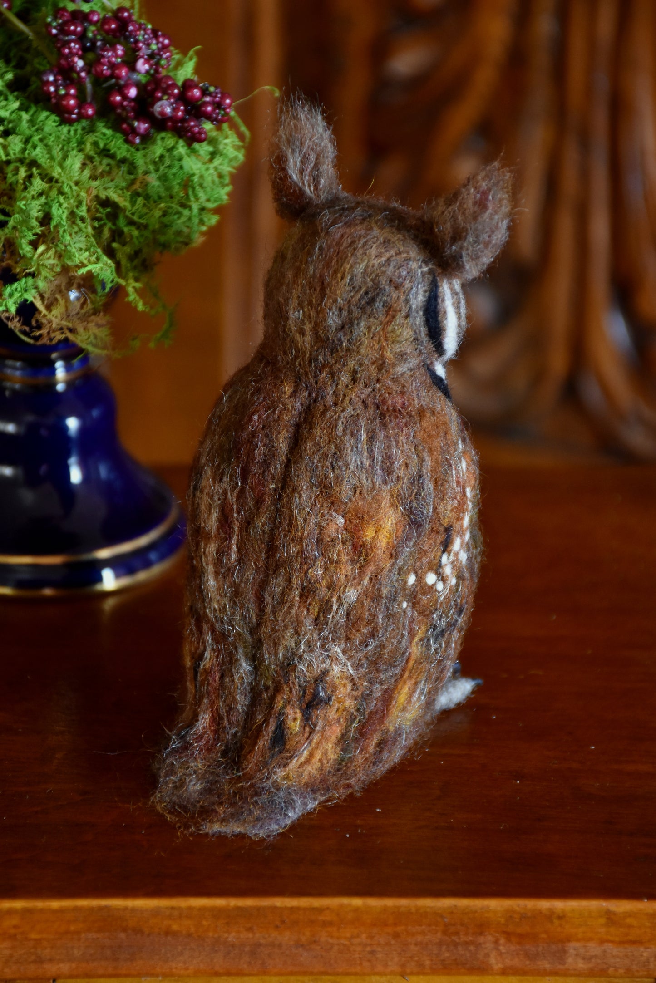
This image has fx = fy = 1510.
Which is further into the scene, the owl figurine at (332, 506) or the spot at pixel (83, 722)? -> the spot at pixel (83, 722)
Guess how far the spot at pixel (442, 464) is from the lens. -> roughly 365 mm
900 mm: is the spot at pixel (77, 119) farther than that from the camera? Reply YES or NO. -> NO
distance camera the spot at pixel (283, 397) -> roughly 363 mm
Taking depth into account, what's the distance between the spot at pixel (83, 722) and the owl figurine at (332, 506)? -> roughly 106 mm
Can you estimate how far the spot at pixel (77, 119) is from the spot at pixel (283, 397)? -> roughly 107 mm
